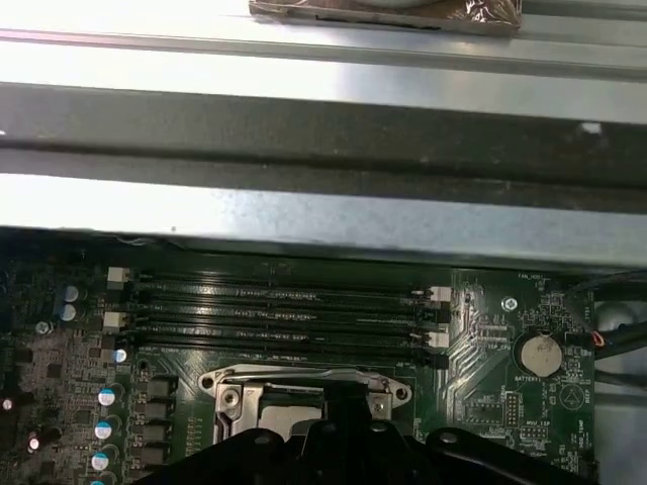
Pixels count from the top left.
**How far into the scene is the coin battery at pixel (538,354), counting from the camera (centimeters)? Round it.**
Roughly 19 centimeters.

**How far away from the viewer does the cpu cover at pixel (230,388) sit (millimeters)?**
189 millimeters from the camera.

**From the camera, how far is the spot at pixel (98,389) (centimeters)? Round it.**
Depth: 19 centimeters.

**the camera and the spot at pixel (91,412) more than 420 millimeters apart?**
No

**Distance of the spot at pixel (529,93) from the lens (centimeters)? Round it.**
Around 23 centimeters.

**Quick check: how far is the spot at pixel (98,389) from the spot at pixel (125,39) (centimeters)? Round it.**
I get 20 centimeters.

